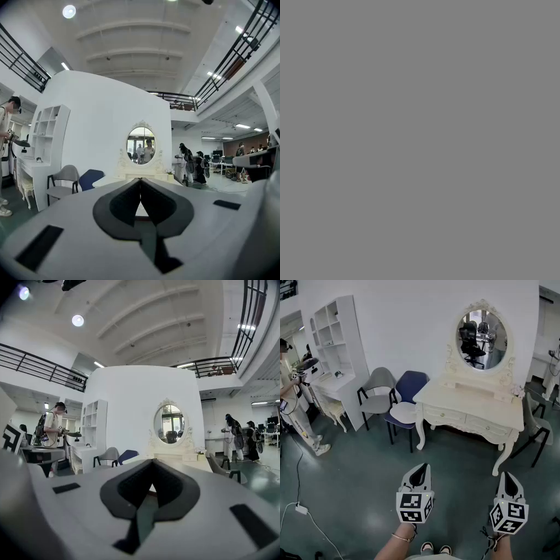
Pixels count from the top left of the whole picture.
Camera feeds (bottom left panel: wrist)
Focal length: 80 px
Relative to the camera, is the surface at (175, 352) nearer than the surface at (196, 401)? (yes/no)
no
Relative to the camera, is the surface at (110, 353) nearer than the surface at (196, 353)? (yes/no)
no
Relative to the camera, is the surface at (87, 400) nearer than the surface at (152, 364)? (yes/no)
yes
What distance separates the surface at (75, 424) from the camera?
4.05 m
